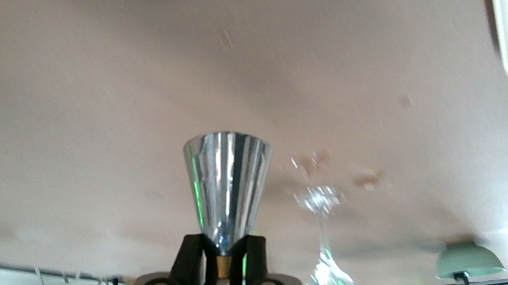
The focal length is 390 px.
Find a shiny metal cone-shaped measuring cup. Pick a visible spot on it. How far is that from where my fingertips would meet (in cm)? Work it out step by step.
Where the fingertips would meet: at (223, 272), depth ≈ 16.4 cm
Shiny metal cone-shaped measuring cup: at (226, 181), depth ≈ 15.4 cm
Forward = object depth − fingertip depth = 15.4 − 16.4 = -1.0 cm
Right of the fingertips ≈ 0.2 cm
Down from the fingertips ≈ -4.0 cm
Straight-line distance = √(forward² + right² + down²) = √((-1.0)² + 0.2² + (-4.0)²) = 4.1 cm
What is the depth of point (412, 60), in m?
0.275
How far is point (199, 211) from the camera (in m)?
0.157
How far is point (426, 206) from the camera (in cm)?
57.7
